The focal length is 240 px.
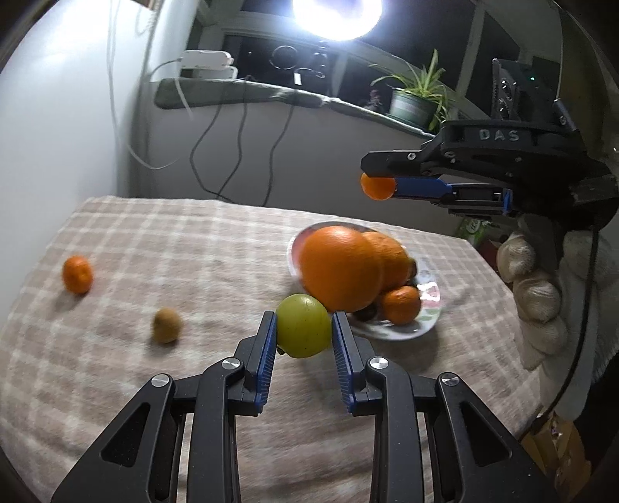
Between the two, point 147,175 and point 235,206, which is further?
point 147,175

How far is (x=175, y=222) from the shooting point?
0.279 m

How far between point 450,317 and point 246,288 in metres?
0.254

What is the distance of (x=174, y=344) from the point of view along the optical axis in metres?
0.162

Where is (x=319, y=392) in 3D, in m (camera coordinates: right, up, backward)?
(0.011, -0.102, -0.159)

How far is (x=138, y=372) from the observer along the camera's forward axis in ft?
0.427

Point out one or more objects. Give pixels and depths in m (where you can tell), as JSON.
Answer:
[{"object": "flowered plate", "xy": [428, 321], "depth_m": 0.207}, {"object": "kiwi", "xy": [167, 325], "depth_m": 0.156}, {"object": "small mandarin", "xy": [400, 304], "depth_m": 0.198}, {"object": "round green fruit", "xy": [304, 325], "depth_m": 0.114}, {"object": "power strip", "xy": [205, 62]}, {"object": "table", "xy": [194, 240], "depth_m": 0.260}]

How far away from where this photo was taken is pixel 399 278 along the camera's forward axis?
222mm

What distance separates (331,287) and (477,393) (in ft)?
0.669

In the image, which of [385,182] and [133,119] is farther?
[133,119]

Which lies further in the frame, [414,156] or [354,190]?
[354,190]

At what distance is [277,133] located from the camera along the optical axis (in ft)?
1.713

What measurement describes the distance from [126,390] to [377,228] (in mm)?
408

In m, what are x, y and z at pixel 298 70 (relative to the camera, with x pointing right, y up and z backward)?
(-0.019, 0.524, -0.516)

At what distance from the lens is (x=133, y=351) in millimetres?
141

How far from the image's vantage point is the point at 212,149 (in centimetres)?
50.3

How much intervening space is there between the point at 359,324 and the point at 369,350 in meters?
0.111

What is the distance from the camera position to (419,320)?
21.3 centimetres
